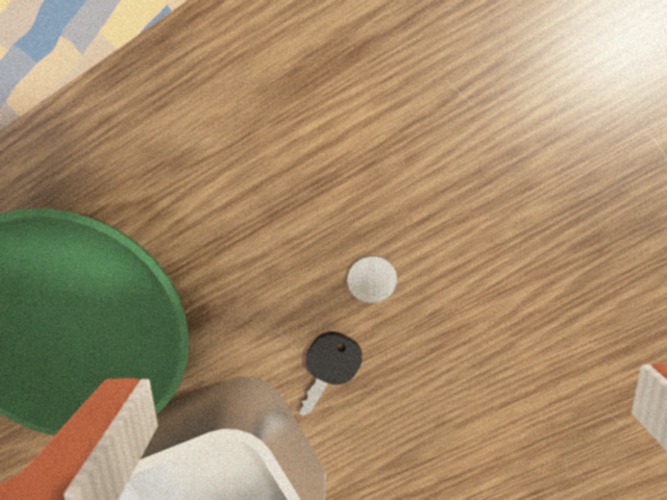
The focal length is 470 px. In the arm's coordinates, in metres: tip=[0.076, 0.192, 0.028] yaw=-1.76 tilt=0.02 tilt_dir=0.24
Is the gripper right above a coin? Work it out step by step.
Coin: at (371, 279)
Where the gripper would land: (368, 258)
Error right in the image ≈ 0.002 m
Error up in the image ≈ -0.009 m
Image right, in the arm's axes = (cos(yaw), sin(yaw)) = (cos(-1.76), sin(-1.76)) = (-0.188, -0.982)
Image up, in the arm's axes = (-sin(yaw), cos(yaw)) = (0.982, -0.188)
Move = error right × image right + error up × image up = 0.002 × (-0.188, -0.982) + (-0.009) × (0.982, -0.188) = (-0.009, 0.000) m
Goal = tip + move = (0.076, 0.192) + (-0.009, 0.000) = (0.067, 0.192) m
Length of the move = √((-0.009)² + 0.000²) = 0.009 m
Lined up (within 0.02 m)? 0.009 < 0.02, so yes
